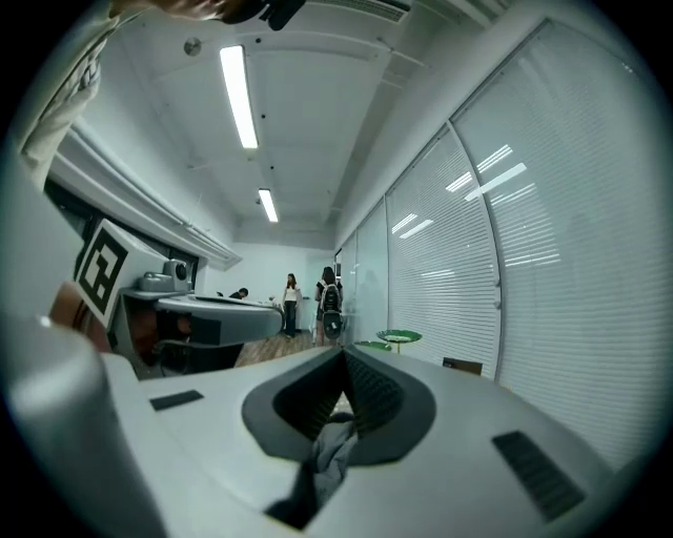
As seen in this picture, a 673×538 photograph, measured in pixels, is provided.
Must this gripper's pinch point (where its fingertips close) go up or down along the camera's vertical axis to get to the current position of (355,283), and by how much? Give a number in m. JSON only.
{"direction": "down", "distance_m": 0.222}

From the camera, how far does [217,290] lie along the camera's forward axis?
137.20 inches

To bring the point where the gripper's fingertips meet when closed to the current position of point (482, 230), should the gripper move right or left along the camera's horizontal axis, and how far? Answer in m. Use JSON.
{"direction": "right", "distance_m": 0.773}

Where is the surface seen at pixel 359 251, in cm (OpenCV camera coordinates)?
(31.7, -26.9, 269.4)

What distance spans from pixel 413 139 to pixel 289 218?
13.325 feet

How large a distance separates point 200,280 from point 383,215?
398.8 cm

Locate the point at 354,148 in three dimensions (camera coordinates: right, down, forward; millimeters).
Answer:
(244, -2033, 2342)

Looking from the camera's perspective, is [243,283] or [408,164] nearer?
[408,164]

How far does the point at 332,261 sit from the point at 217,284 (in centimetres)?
327.2

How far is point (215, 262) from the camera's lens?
3.397 metres

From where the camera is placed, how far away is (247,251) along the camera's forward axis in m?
4.186

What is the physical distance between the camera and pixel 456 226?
854mm

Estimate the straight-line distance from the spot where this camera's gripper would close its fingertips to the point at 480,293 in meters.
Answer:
0.943

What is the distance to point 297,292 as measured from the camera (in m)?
3.883

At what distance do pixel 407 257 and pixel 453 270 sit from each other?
1.708 feet

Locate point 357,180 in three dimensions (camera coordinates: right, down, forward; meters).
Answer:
(0.334, -1.782, 2.995)

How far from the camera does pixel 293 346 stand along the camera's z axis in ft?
10.571

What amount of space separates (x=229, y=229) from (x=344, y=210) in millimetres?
3186

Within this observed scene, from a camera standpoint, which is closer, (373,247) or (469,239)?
(469,239)

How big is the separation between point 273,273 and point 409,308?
3.871 meters

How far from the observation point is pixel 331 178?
294.3 cm

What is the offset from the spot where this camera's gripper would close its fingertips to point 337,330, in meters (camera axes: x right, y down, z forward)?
(-0.051, 0.967, 2.353)

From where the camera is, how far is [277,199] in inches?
141.59

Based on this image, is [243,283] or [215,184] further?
[243,283]

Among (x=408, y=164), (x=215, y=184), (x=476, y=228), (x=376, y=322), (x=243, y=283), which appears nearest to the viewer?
(x=476, y=228)

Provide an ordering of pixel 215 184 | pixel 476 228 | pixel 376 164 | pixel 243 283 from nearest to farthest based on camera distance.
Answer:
pixel 476 228 < pixel 376 164 < pixel 215 184 < pixel 243 283

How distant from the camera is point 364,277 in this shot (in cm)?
236.0
